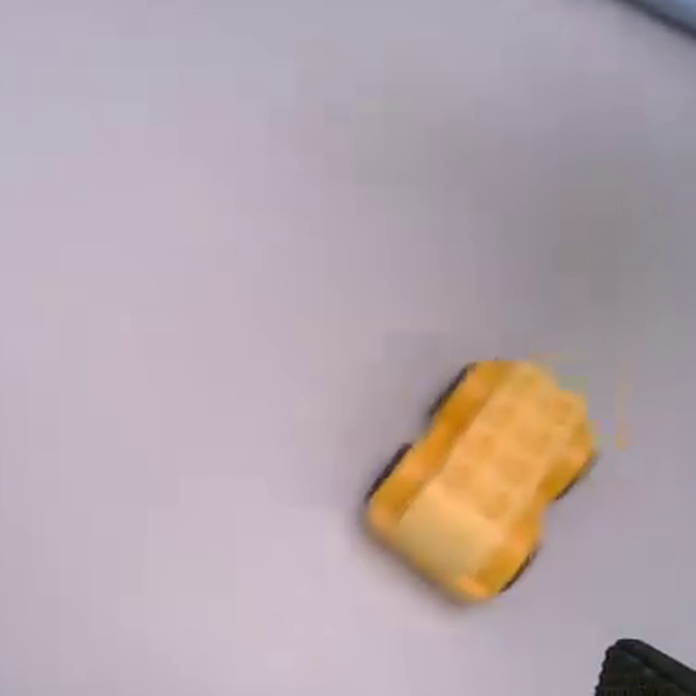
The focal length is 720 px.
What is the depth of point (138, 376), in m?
0.297
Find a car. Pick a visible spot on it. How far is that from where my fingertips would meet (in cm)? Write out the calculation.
Where the fingertips would meet: pixel (255, 685), depth ≈ 9.5 cm
Car: pixel (462, 497), depth ≈ 24.5 cm
Ahead = object depth - fingertip depth = 24.5 - 9.5 = 15.0 cm
Right of the fingertips ≈ 7.1 cm
Down from the fingertips ≈ -1.0 cm
Distance = √(ahead² + right² + down²) = √(15.0² + 7.1² + (-1.0)²) = 16.6 cm
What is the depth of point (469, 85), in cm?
40.1
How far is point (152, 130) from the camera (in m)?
0.358
